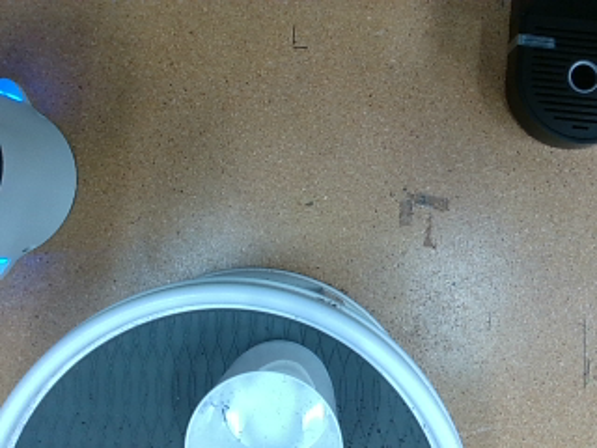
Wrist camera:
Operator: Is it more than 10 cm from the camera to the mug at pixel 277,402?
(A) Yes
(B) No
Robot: A
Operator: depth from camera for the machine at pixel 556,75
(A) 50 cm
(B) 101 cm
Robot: A
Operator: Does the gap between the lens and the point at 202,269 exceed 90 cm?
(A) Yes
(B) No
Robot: B
